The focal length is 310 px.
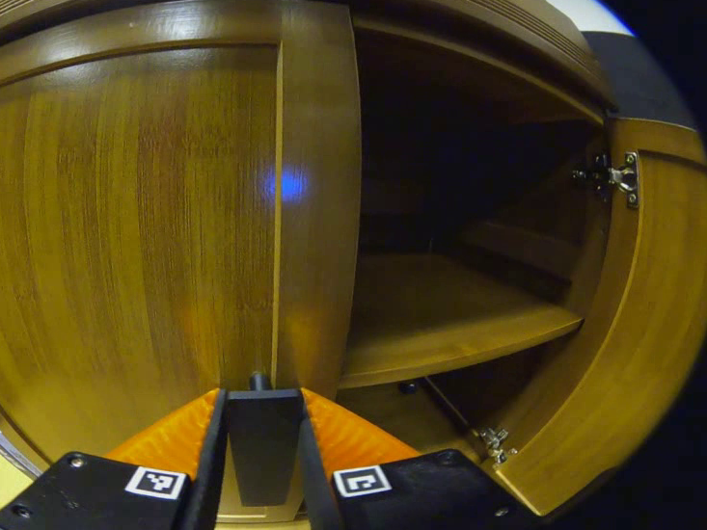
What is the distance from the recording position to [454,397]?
446 mm

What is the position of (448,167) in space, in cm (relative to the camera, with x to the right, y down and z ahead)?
(14.9, -15.7, 42.4)

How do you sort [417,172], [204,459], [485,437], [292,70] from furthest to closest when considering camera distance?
[417,172], [485,437], [292,70], [204,459]

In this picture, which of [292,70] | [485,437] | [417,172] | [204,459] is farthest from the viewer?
[417,172]

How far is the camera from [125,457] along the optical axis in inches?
2.34

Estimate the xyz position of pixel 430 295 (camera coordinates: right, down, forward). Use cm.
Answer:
(7.4, 3.2, 28.6)

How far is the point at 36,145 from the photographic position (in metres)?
0.07

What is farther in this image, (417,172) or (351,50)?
(417,172)

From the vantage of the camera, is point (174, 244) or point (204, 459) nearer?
point (204, 459)

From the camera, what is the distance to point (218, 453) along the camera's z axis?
8.0cm

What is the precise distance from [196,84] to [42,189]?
3.20 inches

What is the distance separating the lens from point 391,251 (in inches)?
18.39

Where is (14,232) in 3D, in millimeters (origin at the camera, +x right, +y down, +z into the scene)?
(-142, -14, 71)

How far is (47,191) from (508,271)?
41.3cm

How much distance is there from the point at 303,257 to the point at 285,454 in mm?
103

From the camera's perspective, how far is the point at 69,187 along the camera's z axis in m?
0.08

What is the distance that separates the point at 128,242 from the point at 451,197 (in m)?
0.43

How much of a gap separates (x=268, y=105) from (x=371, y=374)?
0.15m

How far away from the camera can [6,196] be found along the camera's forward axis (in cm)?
6.4

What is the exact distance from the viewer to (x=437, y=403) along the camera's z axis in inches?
19.08

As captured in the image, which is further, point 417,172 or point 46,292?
point 417,172

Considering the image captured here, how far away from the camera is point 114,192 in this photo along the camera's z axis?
0.285ft

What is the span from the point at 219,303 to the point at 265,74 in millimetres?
106
